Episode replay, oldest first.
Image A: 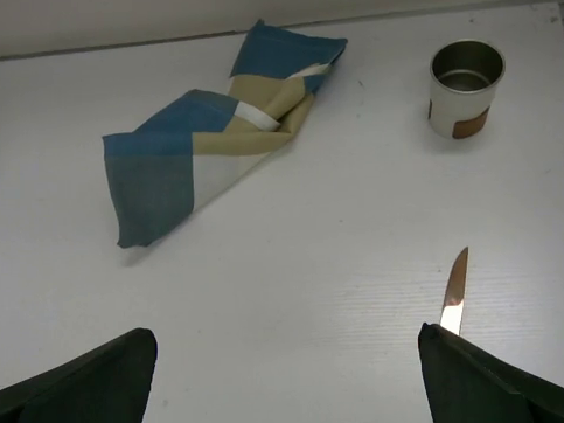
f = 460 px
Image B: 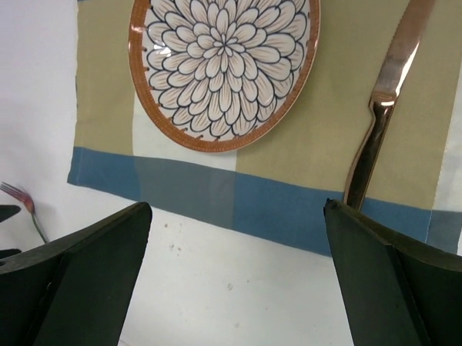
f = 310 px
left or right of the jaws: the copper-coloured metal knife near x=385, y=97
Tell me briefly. Should be right.
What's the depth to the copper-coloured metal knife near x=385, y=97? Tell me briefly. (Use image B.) 236 millimeters, roughly.
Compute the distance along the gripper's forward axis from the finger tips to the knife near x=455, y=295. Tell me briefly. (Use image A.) About 210 millimeters.
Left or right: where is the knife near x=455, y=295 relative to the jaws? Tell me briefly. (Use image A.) Right, as far as I can tell.
